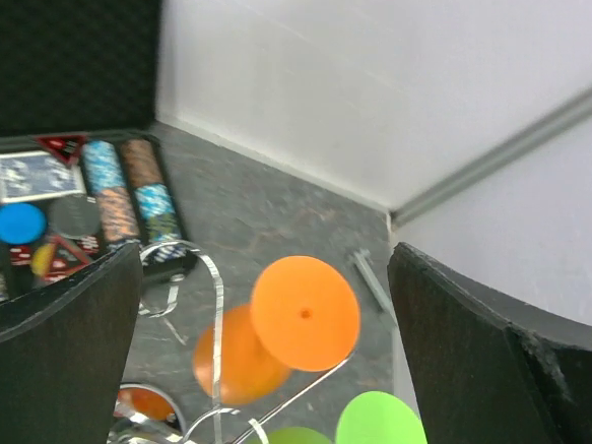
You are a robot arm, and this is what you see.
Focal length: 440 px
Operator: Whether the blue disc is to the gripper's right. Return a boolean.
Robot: False
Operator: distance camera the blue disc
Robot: About 49.8 cm
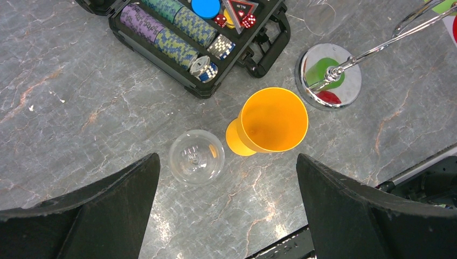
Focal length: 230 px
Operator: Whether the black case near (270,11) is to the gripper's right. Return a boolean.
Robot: True
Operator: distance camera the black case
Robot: About 43.1 cm
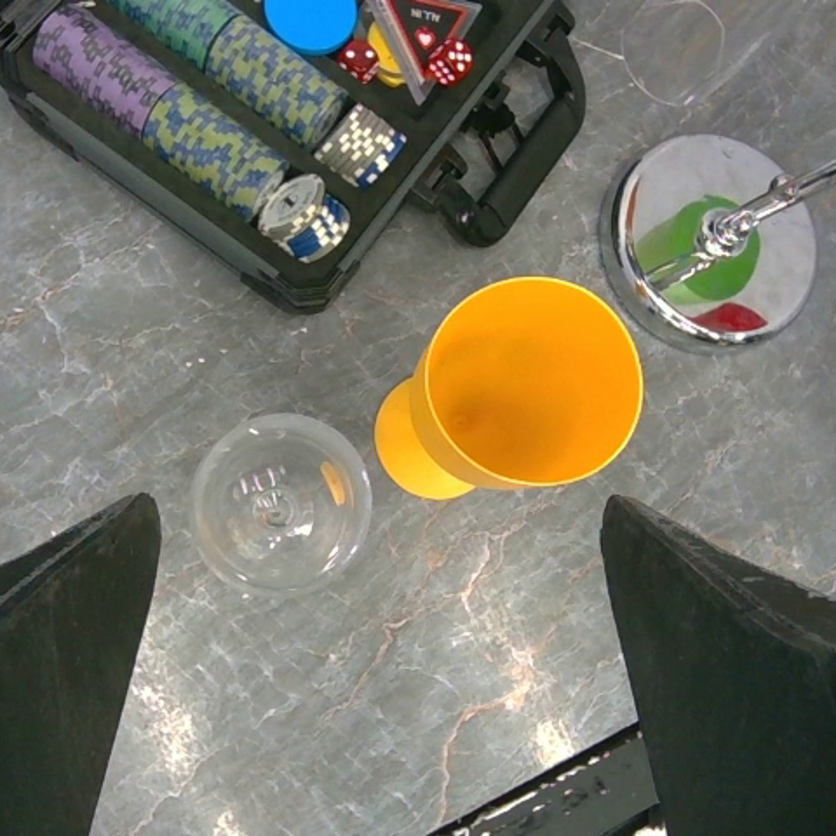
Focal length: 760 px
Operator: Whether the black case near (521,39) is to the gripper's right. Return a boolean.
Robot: True
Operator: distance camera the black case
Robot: About 42.9 cm
